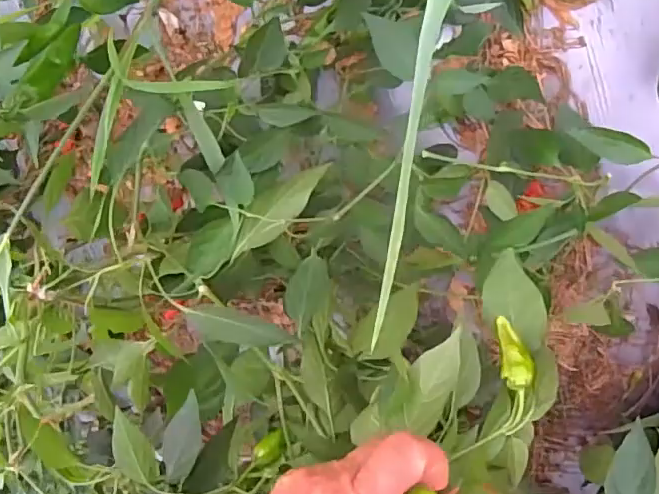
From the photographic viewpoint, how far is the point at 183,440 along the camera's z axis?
0.36 metres

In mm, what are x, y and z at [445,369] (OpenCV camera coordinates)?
(58, 61, 302)

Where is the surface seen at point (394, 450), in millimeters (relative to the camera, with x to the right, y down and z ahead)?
(27, 88, 255)

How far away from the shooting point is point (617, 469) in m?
0.36

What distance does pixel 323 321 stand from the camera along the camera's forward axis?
0.42m

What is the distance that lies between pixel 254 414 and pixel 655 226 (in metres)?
0.40

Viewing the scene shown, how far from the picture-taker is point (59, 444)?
1.027 ft

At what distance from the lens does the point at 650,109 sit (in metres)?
0.48

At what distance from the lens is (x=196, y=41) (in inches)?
24.04

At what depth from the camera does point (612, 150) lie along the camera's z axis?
34.0 centimetres

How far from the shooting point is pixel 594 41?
47.7 cm

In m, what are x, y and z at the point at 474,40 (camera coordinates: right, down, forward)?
(0.125, -0.188, 0.520)

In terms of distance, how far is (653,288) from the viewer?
54.1 centimetres
